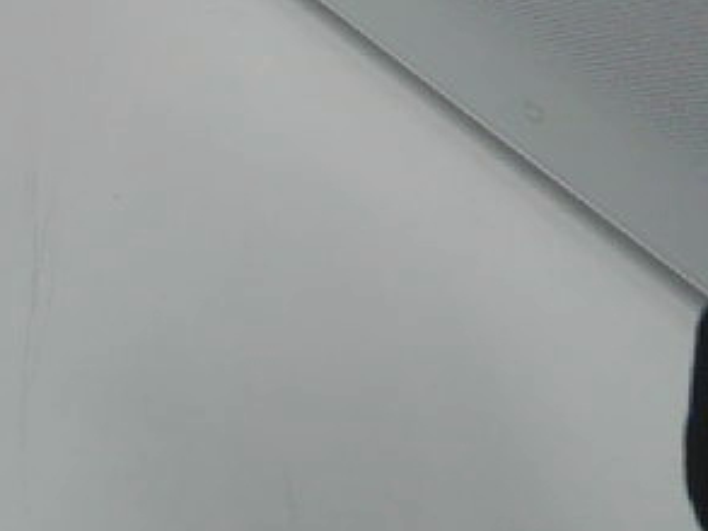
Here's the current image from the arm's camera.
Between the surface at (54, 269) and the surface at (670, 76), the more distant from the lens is the surface at (54, 269).
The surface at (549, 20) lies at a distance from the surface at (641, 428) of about 14 cm.
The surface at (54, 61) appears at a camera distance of 49 cm.
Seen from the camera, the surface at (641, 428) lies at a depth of 41 cm.
